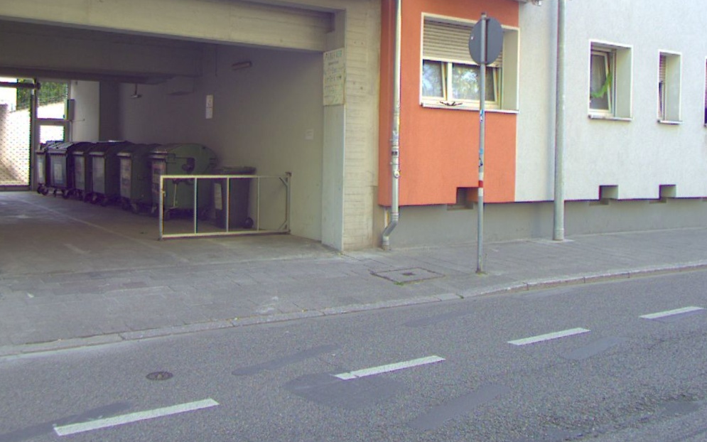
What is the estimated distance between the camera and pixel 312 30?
10.3 metres

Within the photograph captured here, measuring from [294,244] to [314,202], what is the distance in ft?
3.94

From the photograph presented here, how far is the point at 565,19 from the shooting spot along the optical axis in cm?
1261

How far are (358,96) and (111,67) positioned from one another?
631 centimetres

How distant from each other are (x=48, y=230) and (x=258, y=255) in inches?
139

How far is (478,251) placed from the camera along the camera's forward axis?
10.5 metres

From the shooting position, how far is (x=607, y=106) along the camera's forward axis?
551 inches

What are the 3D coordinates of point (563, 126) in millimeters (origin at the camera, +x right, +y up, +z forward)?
(3647, 1619, 12786)

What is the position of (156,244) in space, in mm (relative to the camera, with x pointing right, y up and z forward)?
(-2725, -316, 9486)

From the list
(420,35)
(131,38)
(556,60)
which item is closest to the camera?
(420,35)

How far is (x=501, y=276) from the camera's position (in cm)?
887

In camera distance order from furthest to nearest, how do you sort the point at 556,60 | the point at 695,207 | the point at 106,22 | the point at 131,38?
the point at 695,207, the point at 131,38, the point at 556,60, the point at 106,22

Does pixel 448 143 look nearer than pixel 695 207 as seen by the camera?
Yes

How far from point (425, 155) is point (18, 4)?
6.11 m

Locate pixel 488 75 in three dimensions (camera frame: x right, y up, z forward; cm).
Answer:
(227, 238, 1211)

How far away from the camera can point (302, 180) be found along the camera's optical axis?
1118 centimetres

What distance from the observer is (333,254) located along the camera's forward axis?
9603mm

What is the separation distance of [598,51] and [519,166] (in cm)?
356

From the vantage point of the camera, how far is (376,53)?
33.6ft

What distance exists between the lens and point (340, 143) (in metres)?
10.0

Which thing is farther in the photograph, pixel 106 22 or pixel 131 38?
pixel 131 38

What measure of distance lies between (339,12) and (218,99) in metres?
4.40
